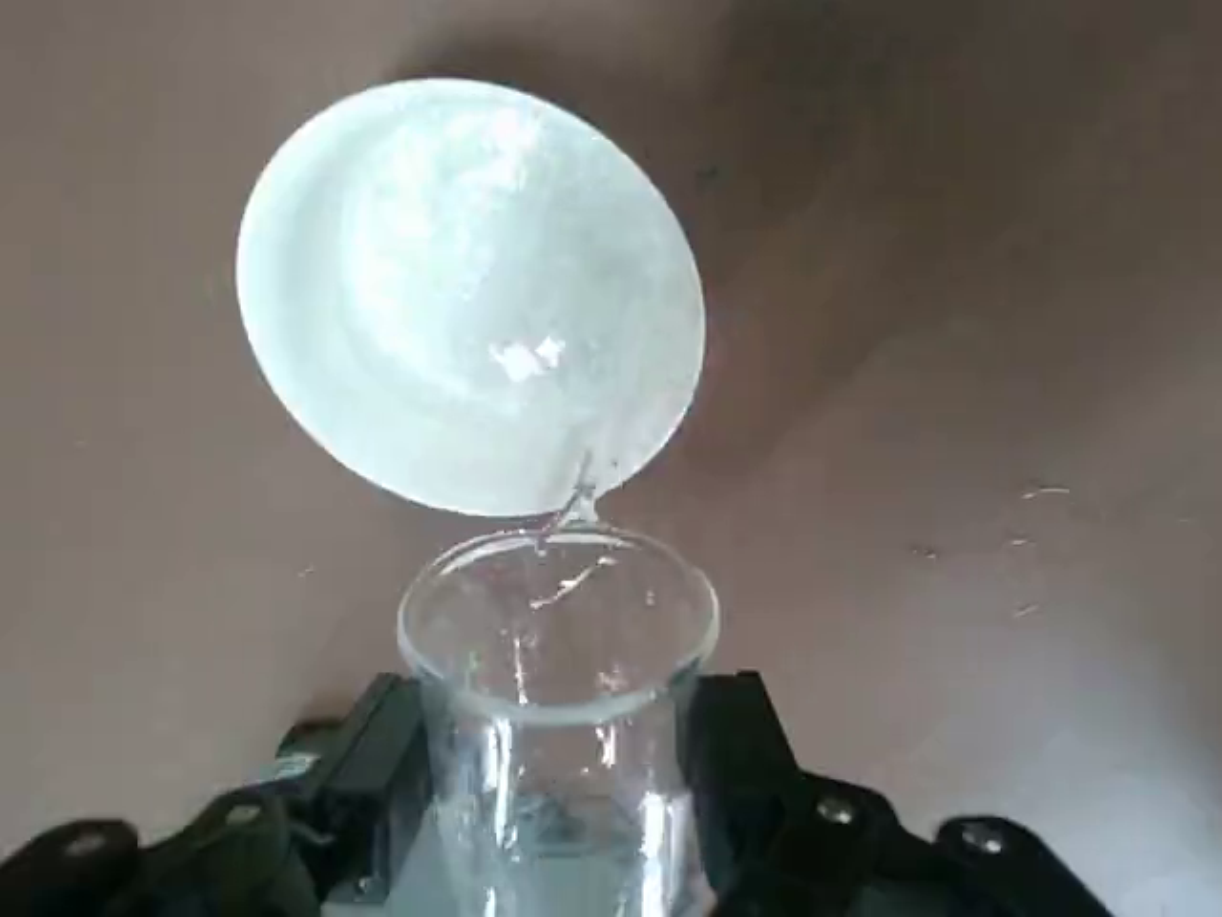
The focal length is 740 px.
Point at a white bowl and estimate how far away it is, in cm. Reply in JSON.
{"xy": [472, 306], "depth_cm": 21.6}
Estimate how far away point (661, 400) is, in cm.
20.0
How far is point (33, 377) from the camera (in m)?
0.255
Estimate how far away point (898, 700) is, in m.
0.333
